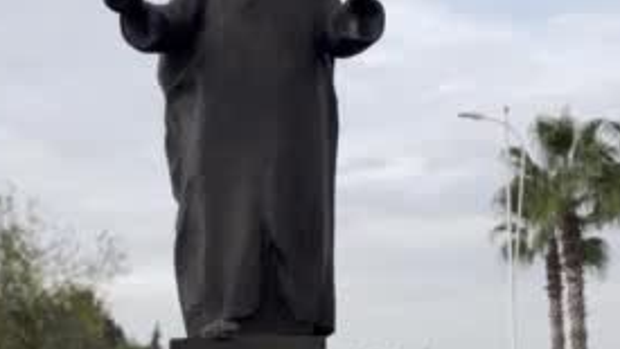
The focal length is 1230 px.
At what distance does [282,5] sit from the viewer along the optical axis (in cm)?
562

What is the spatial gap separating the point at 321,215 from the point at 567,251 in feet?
89.8

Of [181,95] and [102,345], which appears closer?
[181,95]

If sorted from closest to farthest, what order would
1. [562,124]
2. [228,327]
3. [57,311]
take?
[228,327], [562,124], [57,311]

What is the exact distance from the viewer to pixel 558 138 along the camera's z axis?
32.3 m

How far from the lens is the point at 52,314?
4000cm

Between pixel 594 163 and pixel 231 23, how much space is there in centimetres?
2668

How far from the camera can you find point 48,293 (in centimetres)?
4075

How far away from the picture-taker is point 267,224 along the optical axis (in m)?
5.37

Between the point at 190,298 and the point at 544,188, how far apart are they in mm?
27690

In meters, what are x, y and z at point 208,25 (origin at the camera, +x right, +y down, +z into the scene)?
(-0.47, -0.68, 5.64)

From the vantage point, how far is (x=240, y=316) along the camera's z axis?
529 centimetres

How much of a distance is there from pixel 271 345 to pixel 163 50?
4.84 ft

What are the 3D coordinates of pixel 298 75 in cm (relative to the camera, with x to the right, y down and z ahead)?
(-5, -45, 554)

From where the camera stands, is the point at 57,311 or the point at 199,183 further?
the point at 57,311

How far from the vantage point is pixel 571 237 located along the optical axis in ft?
105

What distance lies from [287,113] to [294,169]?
258 mm

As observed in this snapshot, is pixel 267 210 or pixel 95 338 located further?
pixel 95 338

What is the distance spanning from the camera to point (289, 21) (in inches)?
221

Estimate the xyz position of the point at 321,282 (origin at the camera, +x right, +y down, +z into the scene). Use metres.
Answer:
(0.05, 0.48, 5.47)

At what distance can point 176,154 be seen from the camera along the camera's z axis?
5.73 m

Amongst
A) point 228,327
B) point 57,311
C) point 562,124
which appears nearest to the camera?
point 228,327

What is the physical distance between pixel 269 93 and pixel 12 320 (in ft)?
120
